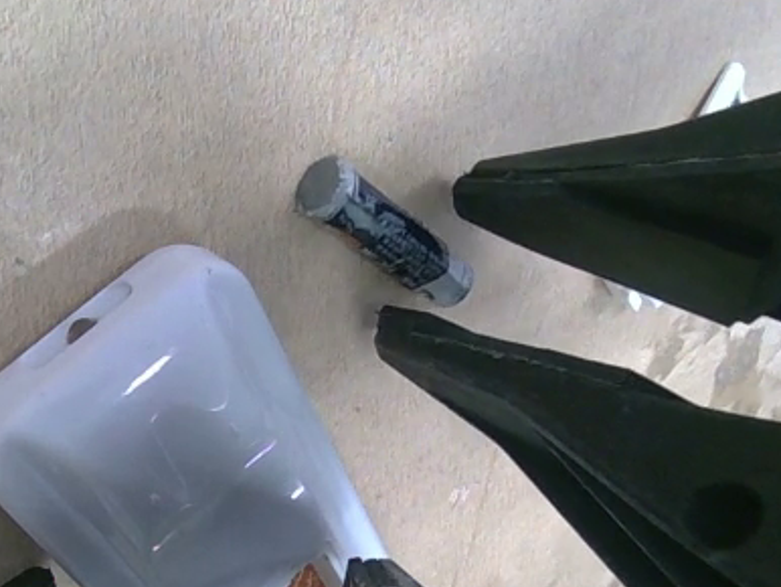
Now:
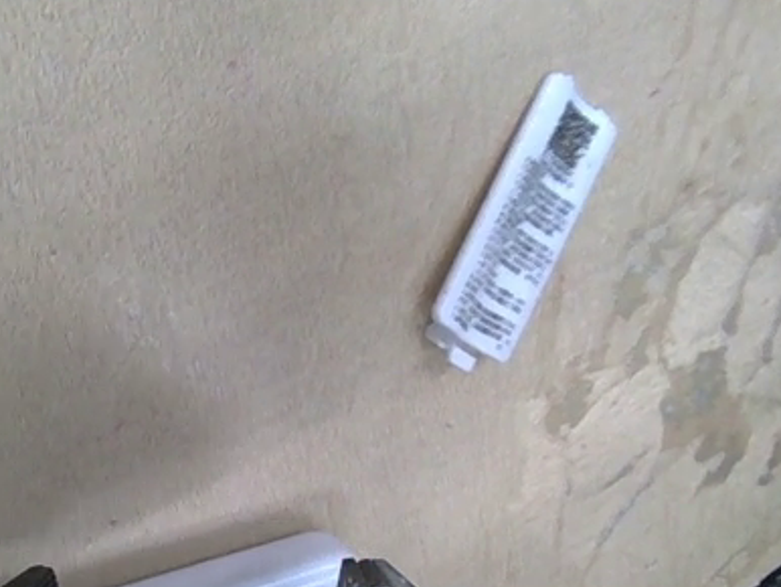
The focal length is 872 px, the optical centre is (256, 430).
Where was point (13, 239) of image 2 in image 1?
[366, 120]
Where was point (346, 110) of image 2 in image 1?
[606, 60]
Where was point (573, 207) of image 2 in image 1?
hidden
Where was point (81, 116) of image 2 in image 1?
[443, 17]
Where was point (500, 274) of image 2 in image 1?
hidden
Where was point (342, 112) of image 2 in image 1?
[603, 62]
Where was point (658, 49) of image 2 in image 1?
out of view
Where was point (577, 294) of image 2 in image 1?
hidden
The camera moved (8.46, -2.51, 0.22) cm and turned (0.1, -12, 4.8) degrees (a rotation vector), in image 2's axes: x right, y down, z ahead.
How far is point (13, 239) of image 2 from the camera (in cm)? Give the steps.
Same point in image 1: (366, 120)
Lens distortion: small
With the camera's turn undone = (366, 120) rotated by (-0.1, 12, -4.8) degrees = (531, 91)
Shift in x = 531 - 13 = 518 px
Pixels from centre = 531 - 256 = 275 px
Depth = (focal length * move right - pixels from centre * move ahead) / shift = (872 * 8.46 - 275 * 0.22) / 518 = (7377.12 - 60.5) / 518 = 7316.62 / 518 = 14.1 cm
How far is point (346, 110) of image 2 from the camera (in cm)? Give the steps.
Same point in image 1: (606, 60)
Lens distortion: small
With the camera's turn undone = (606, 60) rotated by (-0.1, 12, -4.8) degrees = (803, -19)
Shift in x = 803 - 346 = 457 px
Pixels from centre = 803 - 256 = 547 px
Depth = (focal length * move right - pixels from centre * move ahead) / shift = (872 * 8.46 - 547 * 0.22) / 457 = (7377.12 - 120.34) / 457 = 7256.78 / 457 = 15.9 cm
